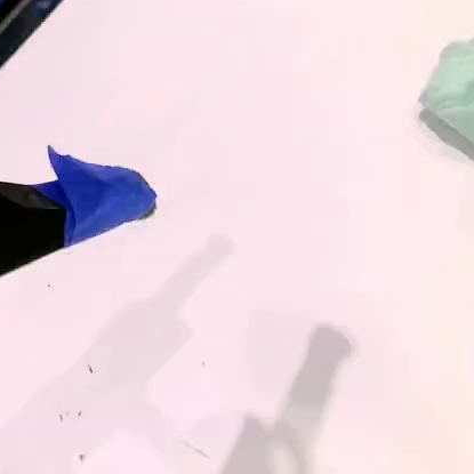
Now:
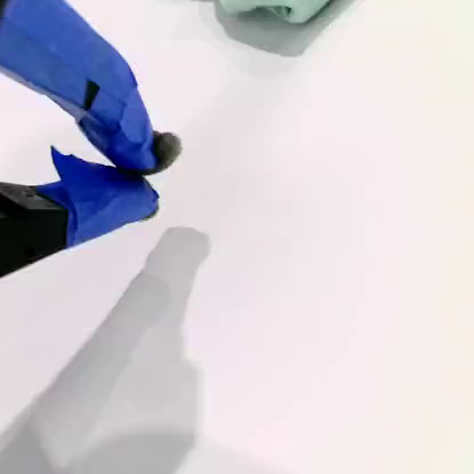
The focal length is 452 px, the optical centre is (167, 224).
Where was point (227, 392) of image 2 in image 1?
out of view
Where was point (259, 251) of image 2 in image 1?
out of view
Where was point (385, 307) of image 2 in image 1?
out of view
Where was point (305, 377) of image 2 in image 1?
out of view
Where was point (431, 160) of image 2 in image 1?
out of view
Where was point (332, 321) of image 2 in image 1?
out of view
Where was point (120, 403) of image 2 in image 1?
out of view
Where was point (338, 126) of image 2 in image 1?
out of view
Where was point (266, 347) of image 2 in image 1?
out of view
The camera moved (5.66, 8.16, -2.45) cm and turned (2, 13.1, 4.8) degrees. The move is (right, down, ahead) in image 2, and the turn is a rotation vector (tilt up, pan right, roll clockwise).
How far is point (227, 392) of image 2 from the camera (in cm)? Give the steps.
Same point in image 1: out of view, so can't triangulate
Depth by eye ≈ 10.4 cm
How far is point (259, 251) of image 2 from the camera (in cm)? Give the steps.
Same point in image 1: out of view, so can't triangulate
Depth by eye ≈ 12.2 cm
